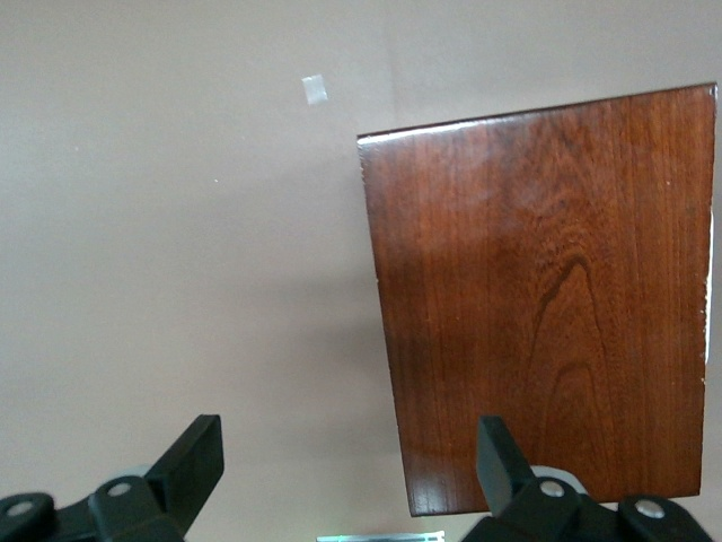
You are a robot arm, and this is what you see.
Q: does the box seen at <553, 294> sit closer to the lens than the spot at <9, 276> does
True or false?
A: True.
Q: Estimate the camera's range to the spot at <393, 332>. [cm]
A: ~36.3 centimetres.
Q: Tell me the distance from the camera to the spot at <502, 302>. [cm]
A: ~35.0 centimetres.
